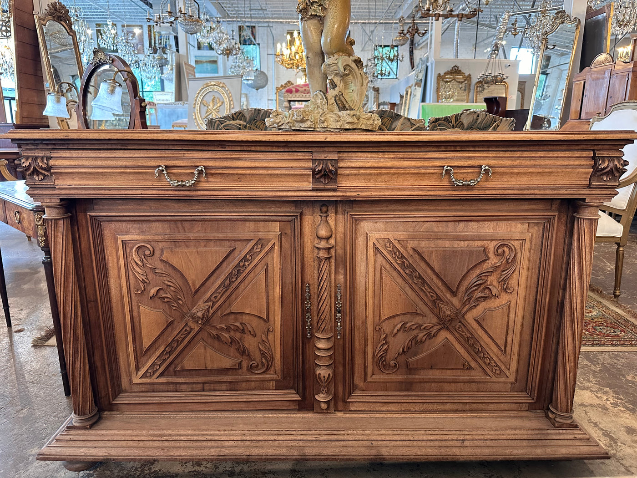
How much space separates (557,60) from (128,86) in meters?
4.90

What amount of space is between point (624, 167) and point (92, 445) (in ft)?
6.34

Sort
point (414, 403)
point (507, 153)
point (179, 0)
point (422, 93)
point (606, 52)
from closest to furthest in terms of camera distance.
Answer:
1. point (507, 153)
2. point (414, 403)
3. point (606, 52)
4. point (179, 0)
5. point (422, 93)

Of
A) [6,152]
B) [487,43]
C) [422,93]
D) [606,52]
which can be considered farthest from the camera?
[487,43]

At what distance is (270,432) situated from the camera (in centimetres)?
135

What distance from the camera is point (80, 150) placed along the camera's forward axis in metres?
1.18

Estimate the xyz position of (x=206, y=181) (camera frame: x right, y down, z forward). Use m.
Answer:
(-0.34, -0.18, 1.21)

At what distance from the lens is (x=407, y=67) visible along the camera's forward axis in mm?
13500

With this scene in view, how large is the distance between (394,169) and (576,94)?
6.21 metres

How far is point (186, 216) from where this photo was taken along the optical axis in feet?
4.20

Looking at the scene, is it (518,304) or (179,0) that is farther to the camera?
(179,0)

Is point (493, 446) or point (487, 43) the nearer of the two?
point (493, 446)

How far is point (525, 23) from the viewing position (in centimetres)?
1131

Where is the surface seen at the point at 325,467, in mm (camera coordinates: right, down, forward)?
(25, 825, 1428)

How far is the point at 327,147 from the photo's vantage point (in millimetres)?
1182

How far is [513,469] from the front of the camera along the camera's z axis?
142 centimetres

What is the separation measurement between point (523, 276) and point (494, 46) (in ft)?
20.8

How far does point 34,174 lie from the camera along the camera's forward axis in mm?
1193

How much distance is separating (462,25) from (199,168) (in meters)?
14.4

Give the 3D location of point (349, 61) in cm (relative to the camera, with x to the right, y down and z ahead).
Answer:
(10, -59, 131)

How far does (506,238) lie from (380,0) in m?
11.7

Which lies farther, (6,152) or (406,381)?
(6,152)

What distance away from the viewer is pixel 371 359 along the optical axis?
4.66ft
